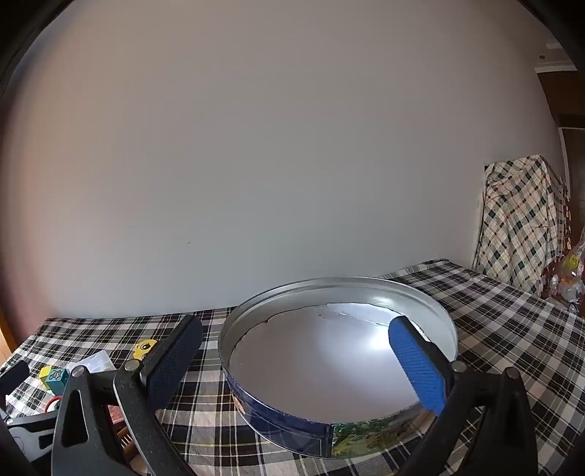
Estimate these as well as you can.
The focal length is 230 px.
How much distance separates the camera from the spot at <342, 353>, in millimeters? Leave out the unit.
260
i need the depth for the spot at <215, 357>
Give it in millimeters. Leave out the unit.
276
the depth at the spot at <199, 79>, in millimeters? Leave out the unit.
309
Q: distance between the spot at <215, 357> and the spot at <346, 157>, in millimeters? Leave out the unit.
423
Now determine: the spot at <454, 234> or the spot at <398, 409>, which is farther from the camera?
spot at <454, 234>
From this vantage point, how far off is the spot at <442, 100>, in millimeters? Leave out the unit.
429
